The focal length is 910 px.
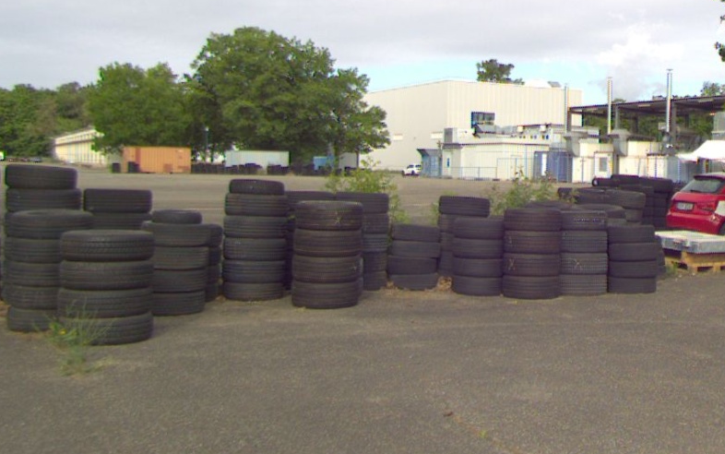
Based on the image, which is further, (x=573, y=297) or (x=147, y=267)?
(x=573, y=297)

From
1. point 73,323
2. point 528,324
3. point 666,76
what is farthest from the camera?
point 666,76

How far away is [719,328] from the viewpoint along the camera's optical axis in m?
8.23

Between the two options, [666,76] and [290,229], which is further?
[666,76]

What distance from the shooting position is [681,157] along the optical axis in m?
64.4

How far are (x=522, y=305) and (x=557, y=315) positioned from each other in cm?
56

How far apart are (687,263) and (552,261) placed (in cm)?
382

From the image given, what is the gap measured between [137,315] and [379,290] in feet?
12.0

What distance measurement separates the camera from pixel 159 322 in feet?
27.6

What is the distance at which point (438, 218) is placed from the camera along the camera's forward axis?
1130 centimetres

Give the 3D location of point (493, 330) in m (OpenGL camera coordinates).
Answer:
(1.18, -0.89, -8.10)

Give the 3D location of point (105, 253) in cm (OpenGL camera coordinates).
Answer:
(-189, -18, -740)

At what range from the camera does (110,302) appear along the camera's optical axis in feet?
24.4

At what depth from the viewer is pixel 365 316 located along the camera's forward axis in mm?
8888

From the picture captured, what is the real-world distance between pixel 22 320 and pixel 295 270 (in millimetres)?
2415

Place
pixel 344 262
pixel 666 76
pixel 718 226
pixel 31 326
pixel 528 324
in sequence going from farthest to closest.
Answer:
pixel 666 76 → pixel 718 226 → pixel 344 262 → pixel 528 324 → pixel 31 326

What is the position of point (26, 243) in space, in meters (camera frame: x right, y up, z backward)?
(-2.64, -0.11, -8.01)

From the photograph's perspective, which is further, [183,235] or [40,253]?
[183,235]

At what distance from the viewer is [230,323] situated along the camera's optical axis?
27.6 ft

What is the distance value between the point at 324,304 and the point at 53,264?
2677 millimetres

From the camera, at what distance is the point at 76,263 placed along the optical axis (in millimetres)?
7387

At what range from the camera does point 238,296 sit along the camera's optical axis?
977 centimetres

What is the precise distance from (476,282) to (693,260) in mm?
4392
